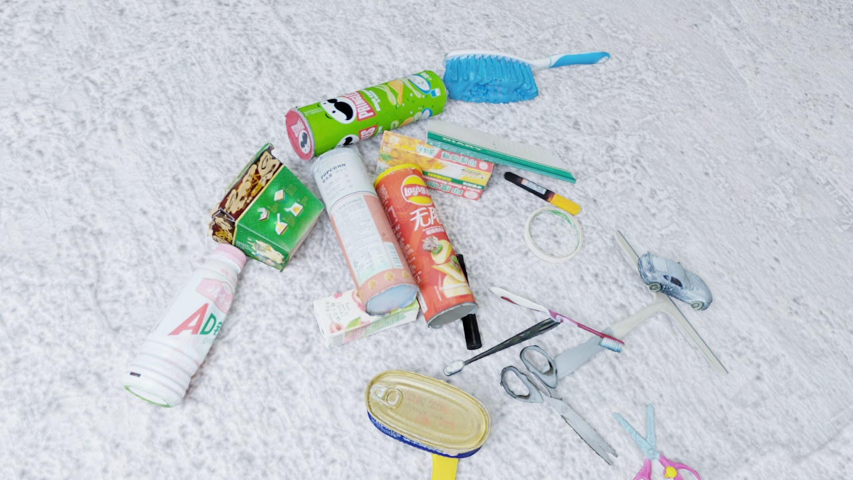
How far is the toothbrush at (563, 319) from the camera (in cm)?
80.0
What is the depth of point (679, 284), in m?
0.838
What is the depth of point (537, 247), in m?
0.874
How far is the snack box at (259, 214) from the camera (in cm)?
77.2
